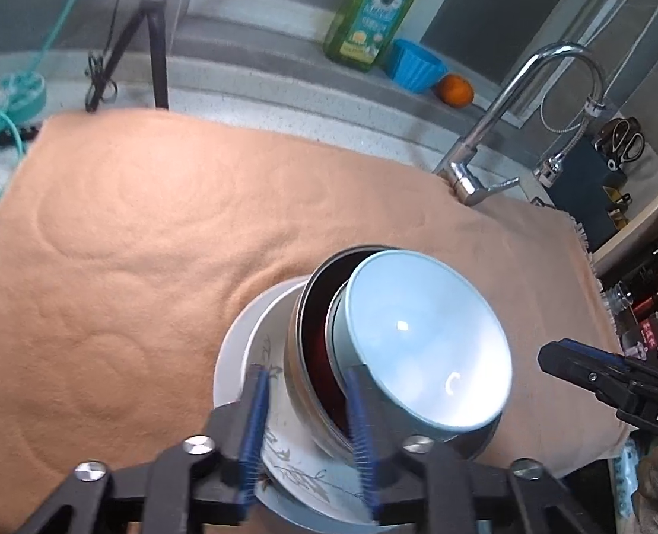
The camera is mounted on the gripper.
What's farther from the viewpoint: the flowered plate seen at (298, 477) or the tap seen at (463, 156)?
Answer: The tap
How far apart, point to point, are the light blue bowl seen at (428, 344) and the flowered plate seen at (298, 477)? Report lengths in inches.
Answer: 4 inches
Check if the orange towel seen at (126, 255) is closer to camera than the light blue bowl seen at (428, 344). Yes or no?
Answer: No
How far are the green soap bottle seen at (375, 12) and the spot at (577, 178) from each other? Report lengths in inches.
Answer: 21 inches
I need to know: is the white bowl seen at (265, 323) nearer the camera than the green soap bottle seen at (375, 12) is? Yes or no?
Answer: Yes
Checking: how far is the tripod seen at (158, 57) from my camera right now? Report lengths in inches.
Answer: 13 inches
